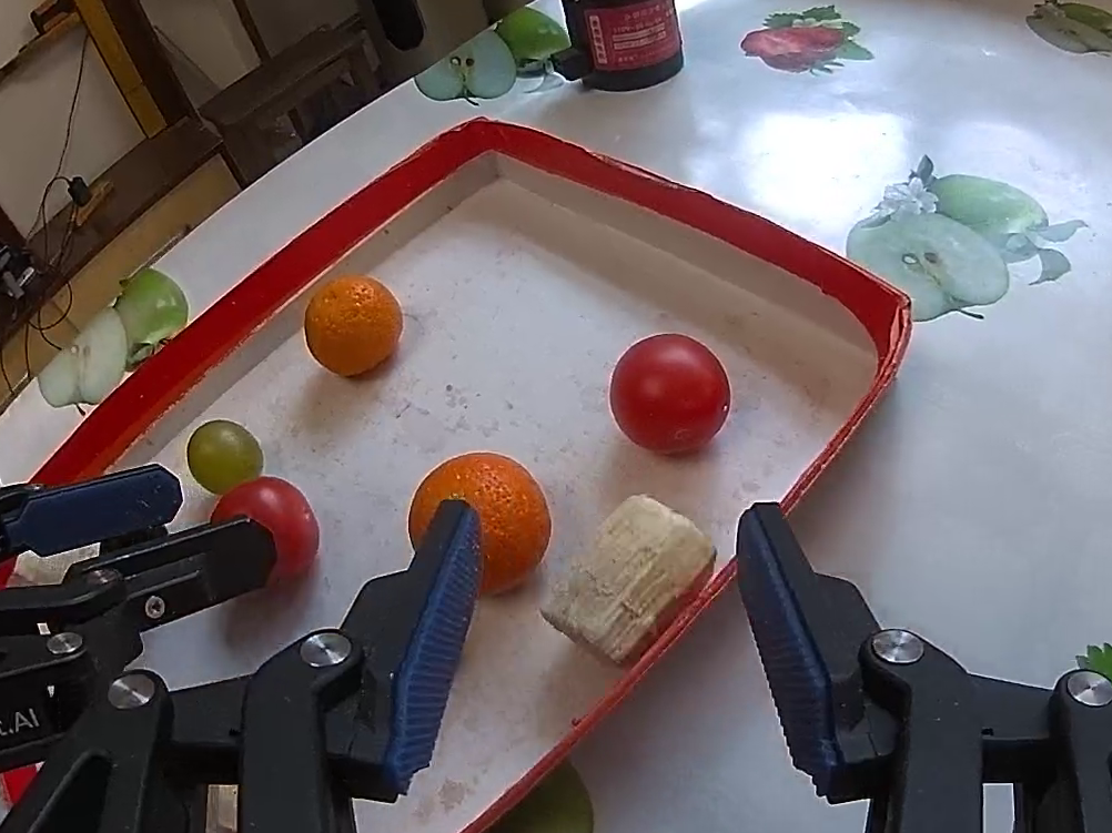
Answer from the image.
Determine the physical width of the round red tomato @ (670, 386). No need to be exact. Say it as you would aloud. thirty-two millimetres
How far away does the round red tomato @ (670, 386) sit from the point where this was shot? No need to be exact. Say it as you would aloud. one hundred seventy-five millimetres
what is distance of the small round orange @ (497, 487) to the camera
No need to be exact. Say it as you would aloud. one hundred sixty millimetres
